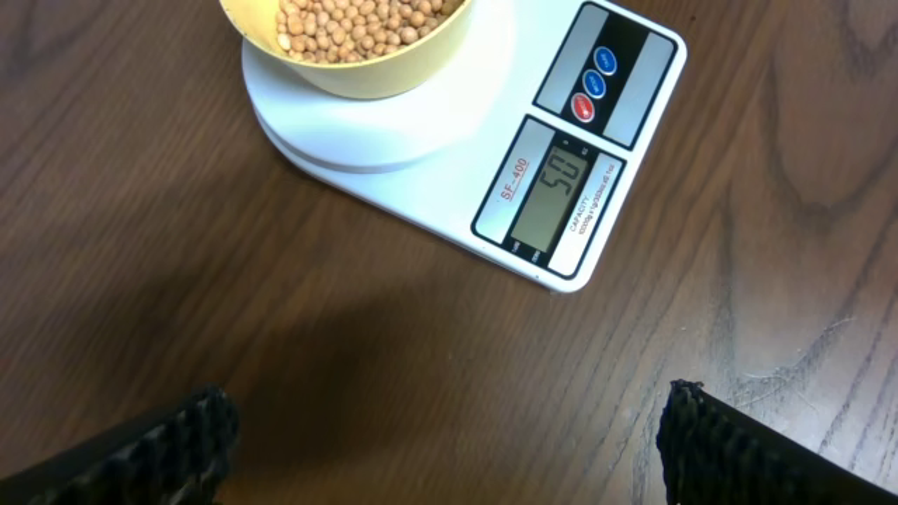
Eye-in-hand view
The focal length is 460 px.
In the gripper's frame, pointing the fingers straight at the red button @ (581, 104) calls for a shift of 0.07 m right and 0.04 m up.
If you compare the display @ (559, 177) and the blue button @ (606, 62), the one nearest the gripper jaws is the display.
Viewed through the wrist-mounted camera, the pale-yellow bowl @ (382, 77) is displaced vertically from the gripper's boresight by 0.05 m up.
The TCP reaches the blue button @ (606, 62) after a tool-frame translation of 0.08 m right, 0.06 m up and 0.18 m forward.
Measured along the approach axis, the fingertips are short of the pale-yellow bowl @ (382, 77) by 0.14 m.
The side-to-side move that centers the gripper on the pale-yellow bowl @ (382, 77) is 0.03 m left.
